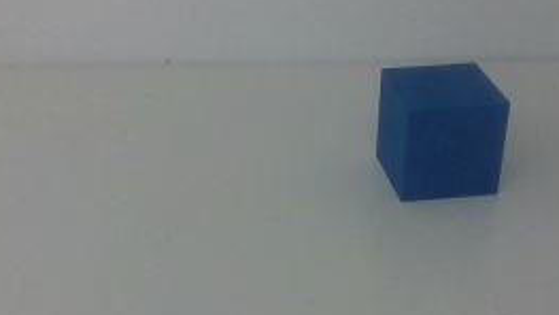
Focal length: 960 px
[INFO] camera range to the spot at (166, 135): 55.1 cm.
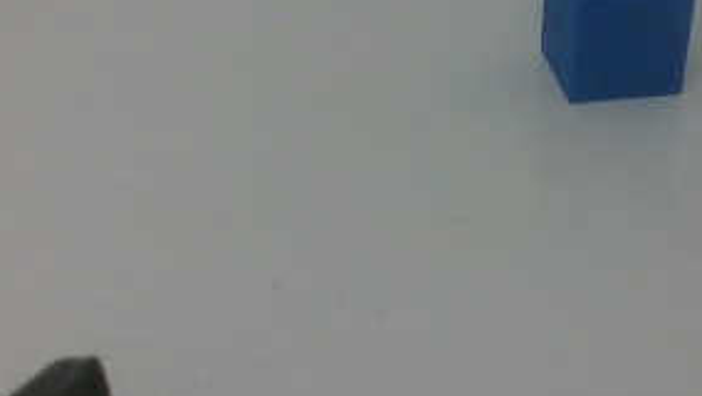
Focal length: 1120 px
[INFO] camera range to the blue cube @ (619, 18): 45.3 cm.
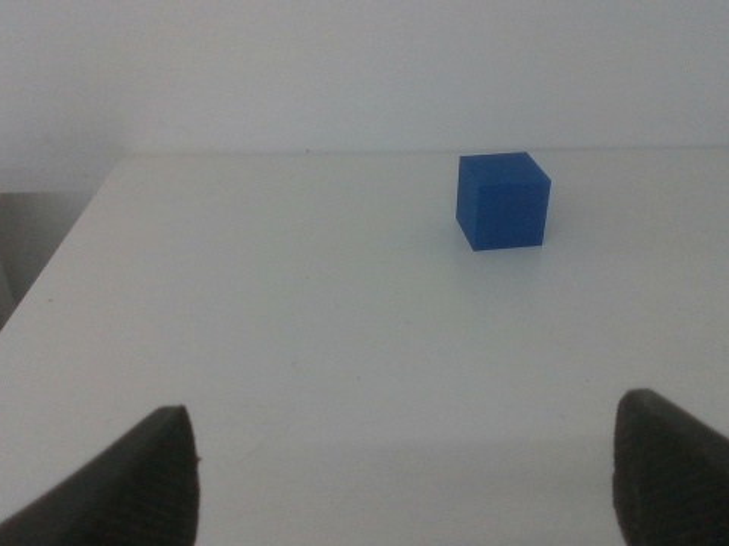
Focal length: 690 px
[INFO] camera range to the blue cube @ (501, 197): 45.8 cm.
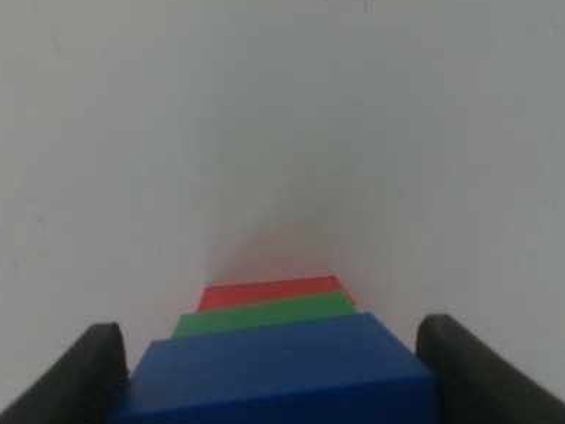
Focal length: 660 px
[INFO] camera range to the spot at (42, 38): 23.6 cm.
